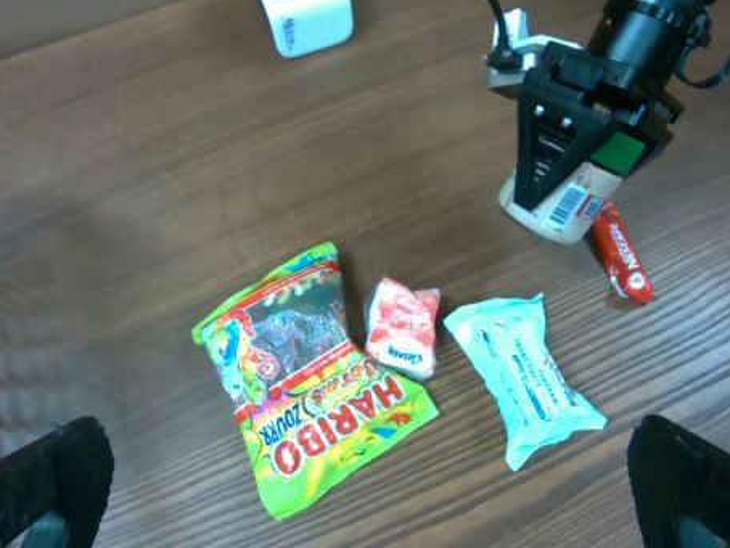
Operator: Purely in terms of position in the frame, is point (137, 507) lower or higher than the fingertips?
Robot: lower
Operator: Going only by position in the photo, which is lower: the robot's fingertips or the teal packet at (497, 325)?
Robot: the robot's fingertips
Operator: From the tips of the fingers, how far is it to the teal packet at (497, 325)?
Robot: 12.7 inches
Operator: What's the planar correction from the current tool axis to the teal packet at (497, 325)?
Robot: right by 3.8 inches, then down by 5.9 inches
